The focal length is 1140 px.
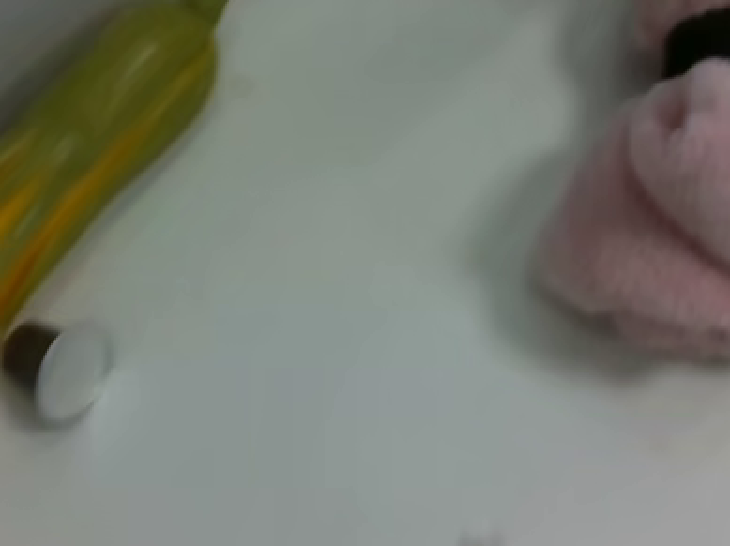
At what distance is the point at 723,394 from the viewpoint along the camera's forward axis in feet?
1.335

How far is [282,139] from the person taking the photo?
45.4 centimetres

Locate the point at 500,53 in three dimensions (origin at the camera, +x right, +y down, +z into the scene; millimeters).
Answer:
(56, -91, 473)

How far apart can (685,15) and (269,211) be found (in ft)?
0.576

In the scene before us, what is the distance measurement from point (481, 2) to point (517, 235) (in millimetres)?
112

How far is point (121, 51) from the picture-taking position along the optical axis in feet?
1.488

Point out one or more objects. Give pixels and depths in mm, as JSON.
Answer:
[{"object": "corn cob", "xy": [44, 239], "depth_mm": 422}, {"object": "small white cap", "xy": [57, 368], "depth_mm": 412}]

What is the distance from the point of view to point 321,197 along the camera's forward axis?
443mm

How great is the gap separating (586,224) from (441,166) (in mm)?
74

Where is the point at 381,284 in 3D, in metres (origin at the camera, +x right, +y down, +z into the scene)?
(0.006, 0.004, 0.428)

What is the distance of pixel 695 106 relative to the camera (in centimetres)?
37.4

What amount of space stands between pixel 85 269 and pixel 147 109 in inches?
2.63

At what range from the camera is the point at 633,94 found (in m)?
0.457

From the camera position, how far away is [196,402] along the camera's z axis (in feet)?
1.359

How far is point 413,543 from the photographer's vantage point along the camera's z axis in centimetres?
39.2
